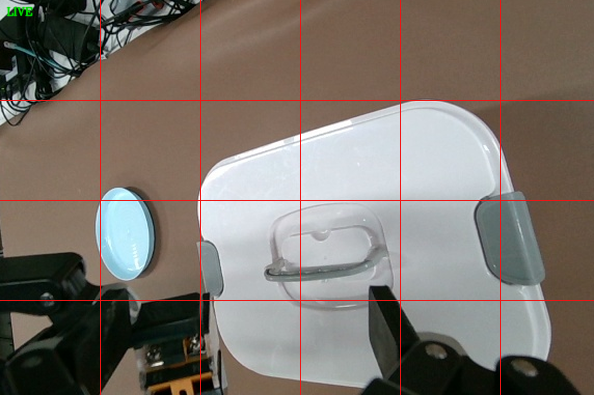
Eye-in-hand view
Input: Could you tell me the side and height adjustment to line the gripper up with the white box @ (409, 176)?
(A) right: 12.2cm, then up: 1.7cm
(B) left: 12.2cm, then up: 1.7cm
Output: A
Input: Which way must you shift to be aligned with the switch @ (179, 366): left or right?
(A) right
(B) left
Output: B
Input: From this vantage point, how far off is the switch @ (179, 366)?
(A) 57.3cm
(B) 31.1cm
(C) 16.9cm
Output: C
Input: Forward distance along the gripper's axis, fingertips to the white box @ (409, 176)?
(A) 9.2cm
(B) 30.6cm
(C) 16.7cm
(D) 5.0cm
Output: C
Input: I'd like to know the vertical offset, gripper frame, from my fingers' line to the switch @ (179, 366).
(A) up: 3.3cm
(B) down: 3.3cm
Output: B
